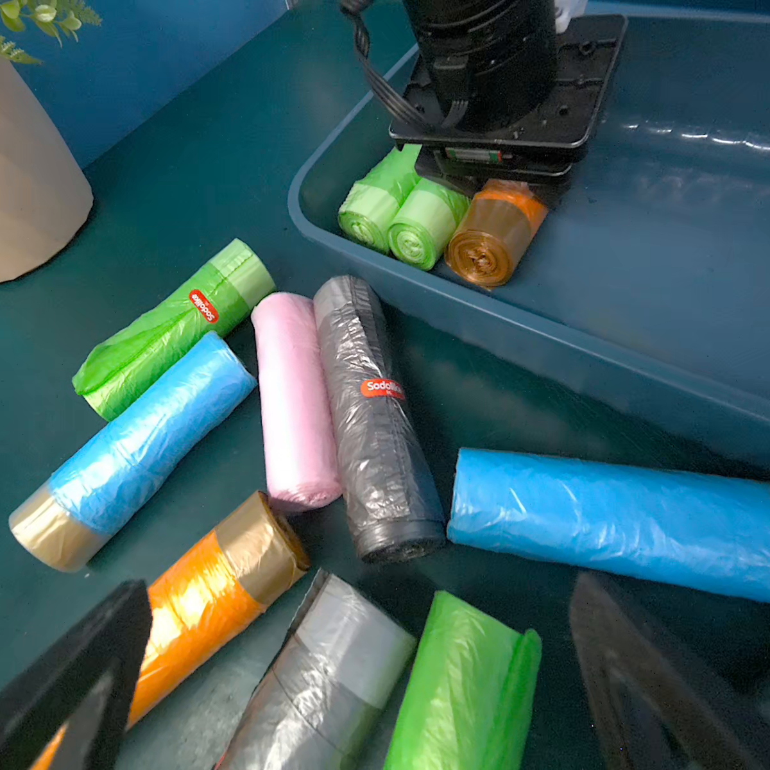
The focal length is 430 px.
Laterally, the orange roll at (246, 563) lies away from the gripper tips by 0.05 m left.
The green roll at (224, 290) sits 0.26 m from the gripper's fingertips.
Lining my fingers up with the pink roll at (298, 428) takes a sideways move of 0.03 m left.
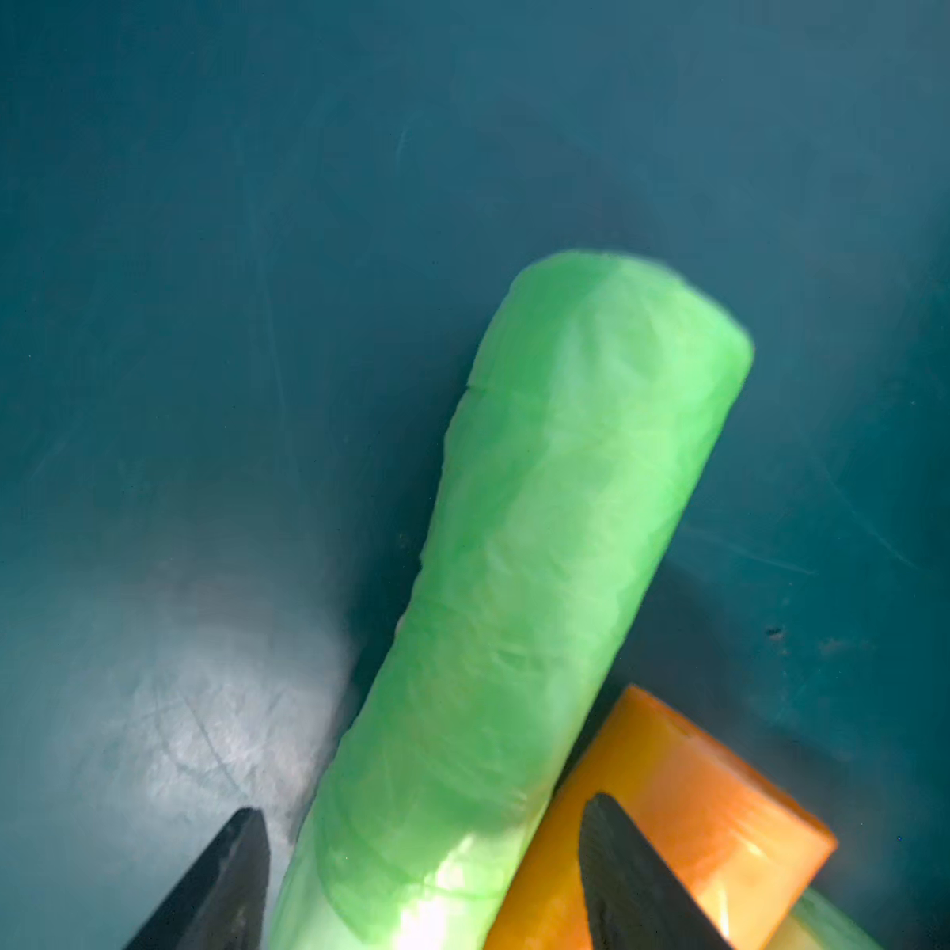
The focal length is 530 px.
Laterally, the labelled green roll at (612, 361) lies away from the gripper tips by 0.03 m right.
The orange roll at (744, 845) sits 0.06 m from the gripper's fingertips.
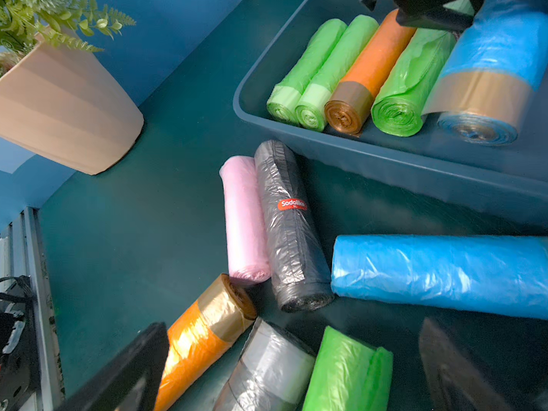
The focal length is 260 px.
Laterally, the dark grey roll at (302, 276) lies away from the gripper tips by 0.01 m right.
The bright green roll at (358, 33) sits 0.33 m from the gripper's fingertips.
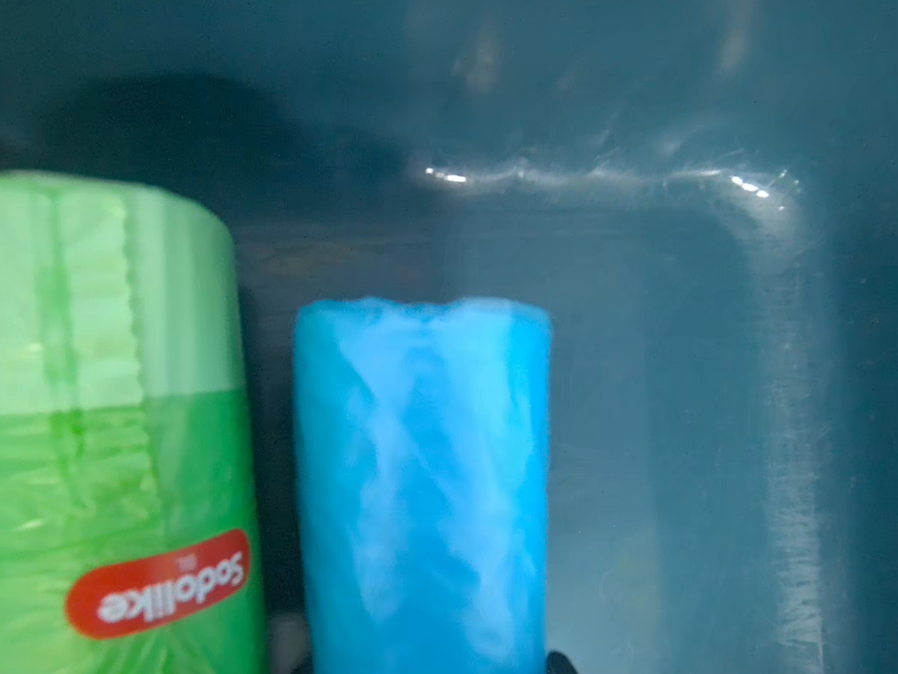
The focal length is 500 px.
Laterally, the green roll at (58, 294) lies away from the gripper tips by 0.05 m left.
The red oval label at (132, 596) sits 0.05 m from the gripper's fingertips.
